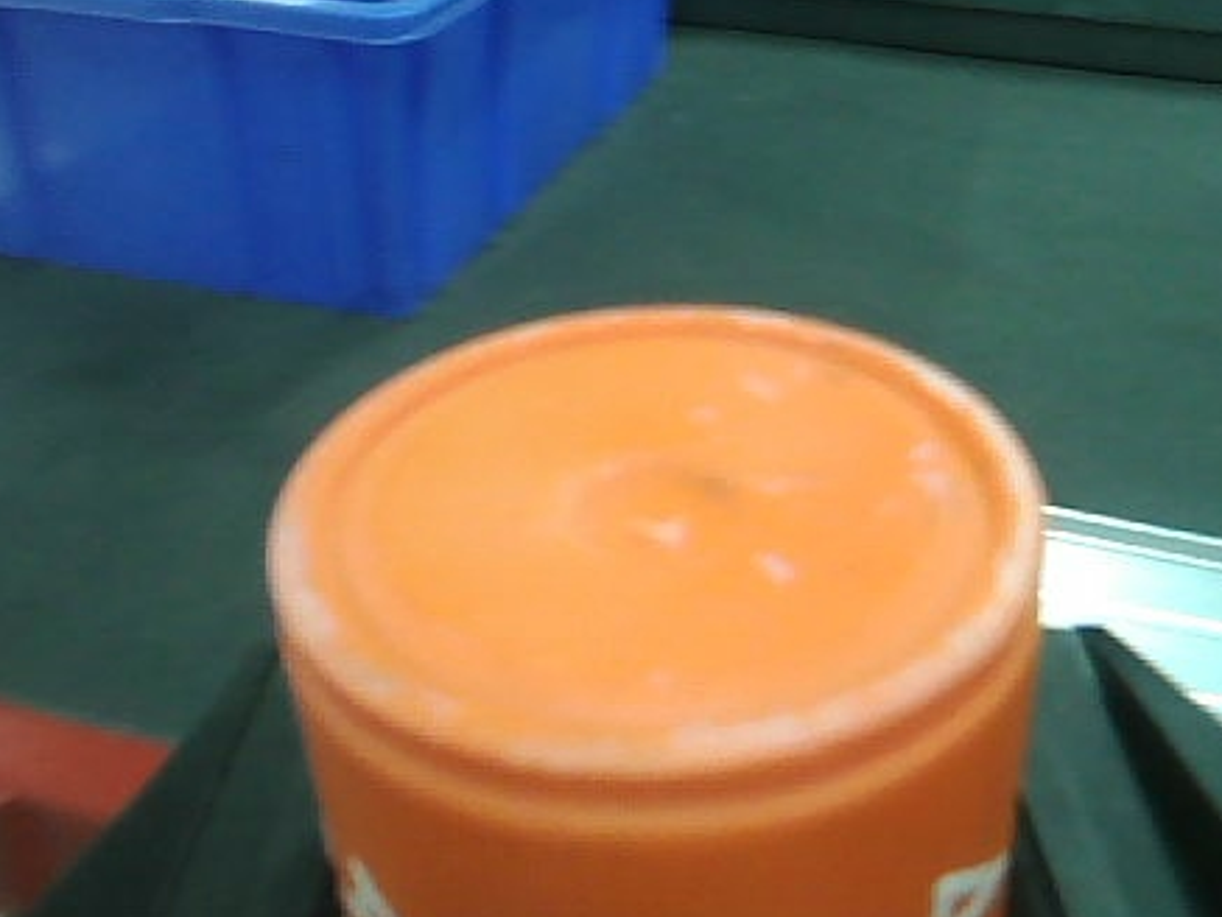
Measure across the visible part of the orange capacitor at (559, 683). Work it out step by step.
Real span ≈ 4.1 cm
Edges: (289, 683), (1033, 683)
Apparent span = 1033 − 289 = 744 px
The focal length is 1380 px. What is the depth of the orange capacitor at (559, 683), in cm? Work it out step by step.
Depth = focal length × real span ÷ apparent span = 1380 × 4.1 ÷ 744 = 7.6 cm
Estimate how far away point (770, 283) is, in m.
0.775
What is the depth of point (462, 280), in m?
0.767
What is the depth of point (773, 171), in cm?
92.2
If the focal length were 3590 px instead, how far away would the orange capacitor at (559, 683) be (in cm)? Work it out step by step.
Depth = focal length × real span ÷ apparent span = 3590 × 4.1 ÷ 744 = 19.8 cm
